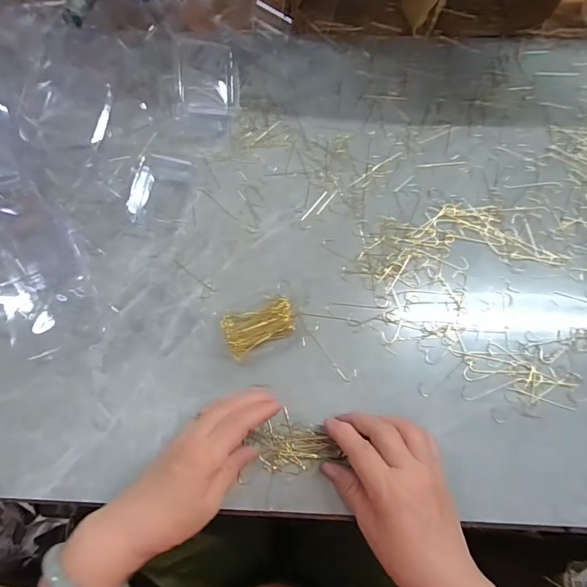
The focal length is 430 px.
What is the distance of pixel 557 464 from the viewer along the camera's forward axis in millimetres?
382

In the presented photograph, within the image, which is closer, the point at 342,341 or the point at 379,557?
the point at 379,557

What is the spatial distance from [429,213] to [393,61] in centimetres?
25.1

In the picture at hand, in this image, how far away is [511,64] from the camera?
0.627 m

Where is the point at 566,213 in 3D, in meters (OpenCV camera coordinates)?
(0.297, -0.085, 0.509)

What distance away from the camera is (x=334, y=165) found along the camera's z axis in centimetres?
51.9

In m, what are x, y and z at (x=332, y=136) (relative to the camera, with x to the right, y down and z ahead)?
(0.043, -0.185, 0.535)

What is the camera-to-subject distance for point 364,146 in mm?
534

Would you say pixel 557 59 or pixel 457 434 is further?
pixel 557 59

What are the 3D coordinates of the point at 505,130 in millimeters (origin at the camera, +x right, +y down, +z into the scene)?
(255, -196, 565)

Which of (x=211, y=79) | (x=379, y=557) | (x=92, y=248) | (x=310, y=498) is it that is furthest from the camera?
(x=211, y=79)

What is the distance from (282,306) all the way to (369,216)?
0.155m

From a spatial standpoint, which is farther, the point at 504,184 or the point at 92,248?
the point at 504,184

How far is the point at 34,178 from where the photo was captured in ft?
1.506

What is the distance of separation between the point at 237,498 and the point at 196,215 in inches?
11.60

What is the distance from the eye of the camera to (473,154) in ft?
1.776

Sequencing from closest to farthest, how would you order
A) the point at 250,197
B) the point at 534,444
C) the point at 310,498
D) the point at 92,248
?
the point at 310,498
the point at 534,444
the point at 92,248
the point at 250,197

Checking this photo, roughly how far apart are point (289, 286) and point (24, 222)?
0.286 m

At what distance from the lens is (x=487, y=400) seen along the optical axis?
0.399m

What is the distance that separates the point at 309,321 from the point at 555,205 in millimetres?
315

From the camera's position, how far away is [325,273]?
45.1cm

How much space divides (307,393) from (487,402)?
163mm

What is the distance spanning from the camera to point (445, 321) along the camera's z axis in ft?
1.415
